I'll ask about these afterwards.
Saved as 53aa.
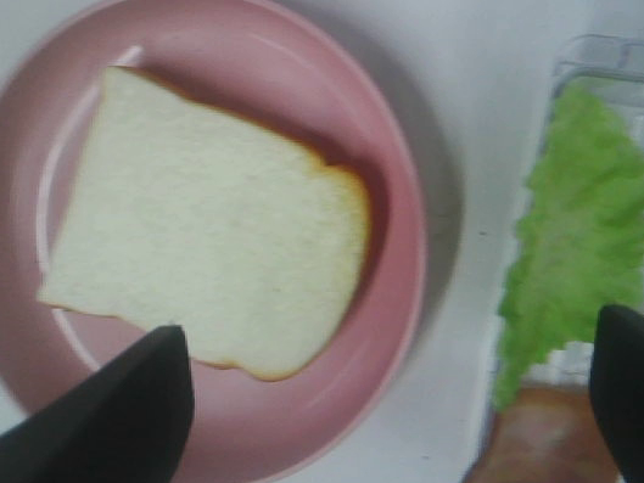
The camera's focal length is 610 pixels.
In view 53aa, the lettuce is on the right.
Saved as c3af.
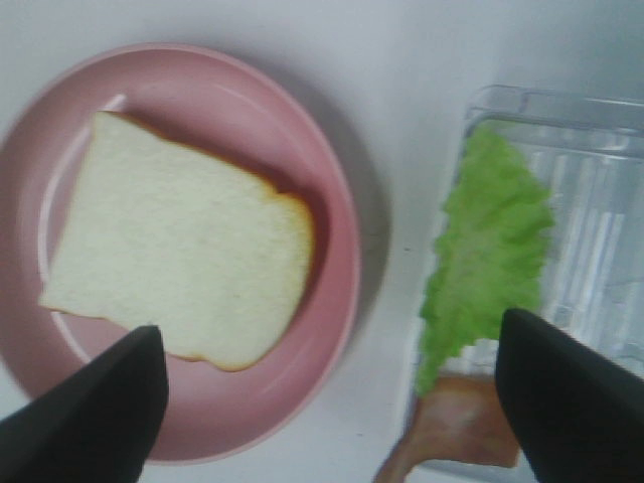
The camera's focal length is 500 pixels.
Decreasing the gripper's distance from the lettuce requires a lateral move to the right.
